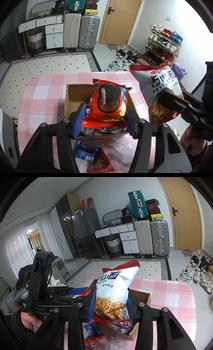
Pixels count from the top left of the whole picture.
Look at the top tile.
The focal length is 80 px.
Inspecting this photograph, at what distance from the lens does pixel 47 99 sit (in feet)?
1.103

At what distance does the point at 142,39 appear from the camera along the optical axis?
2111 millimetres

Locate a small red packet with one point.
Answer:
[101, 165]

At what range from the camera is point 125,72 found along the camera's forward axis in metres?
0.652

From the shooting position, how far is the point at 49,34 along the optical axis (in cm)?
133.2

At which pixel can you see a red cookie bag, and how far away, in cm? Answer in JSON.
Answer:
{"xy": [109, 104], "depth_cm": 9.7}

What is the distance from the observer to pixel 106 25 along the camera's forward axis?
82.89 inches

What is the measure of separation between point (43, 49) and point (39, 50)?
0.144 metres

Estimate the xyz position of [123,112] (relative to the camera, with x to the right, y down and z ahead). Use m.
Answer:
(0.024, 0.036, 0.096)

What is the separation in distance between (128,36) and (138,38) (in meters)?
0.440

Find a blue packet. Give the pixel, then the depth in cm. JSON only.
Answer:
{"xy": [85, 151], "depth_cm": 21.5}

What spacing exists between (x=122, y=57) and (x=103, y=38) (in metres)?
1.032

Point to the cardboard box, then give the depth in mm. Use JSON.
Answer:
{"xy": [74, 93], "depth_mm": 321}

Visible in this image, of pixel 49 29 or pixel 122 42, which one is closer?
pixel 49 29

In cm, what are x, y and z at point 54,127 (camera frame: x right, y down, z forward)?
(-5.1, 4.5, 6.3)

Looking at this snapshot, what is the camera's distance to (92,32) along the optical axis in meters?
1.729

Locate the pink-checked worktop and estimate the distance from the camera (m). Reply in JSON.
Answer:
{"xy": [44, 93], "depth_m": 0.352}

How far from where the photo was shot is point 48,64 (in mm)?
1411

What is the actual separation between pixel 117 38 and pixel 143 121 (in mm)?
2936

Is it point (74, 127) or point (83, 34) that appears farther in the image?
point (83, 34)

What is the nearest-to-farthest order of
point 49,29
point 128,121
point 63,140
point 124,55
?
1. point 63,140
2. point 128,121
3. point 49,29
4. point 124,55

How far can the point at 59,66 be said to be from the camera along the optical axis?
1440 mm
